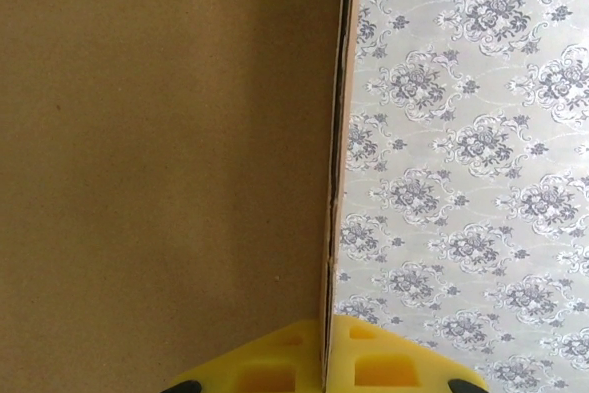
**Question:** For the fingers to point straight at the cardboard at pixel (164, 80), how much horizontal and vertical travel is needed, in m? Round it. Reply in plain English.
**Answer:** The planar move that aligns the end effector with the cardboard at pixel (164, 80) is 0.05 m left and 0.05 m up.

**Question:** If the end effector travels 0.02 m straight along where it's pointed, does it stop short of the cardboard at pixel (164, 80)? True or false?
**Answer:** True.

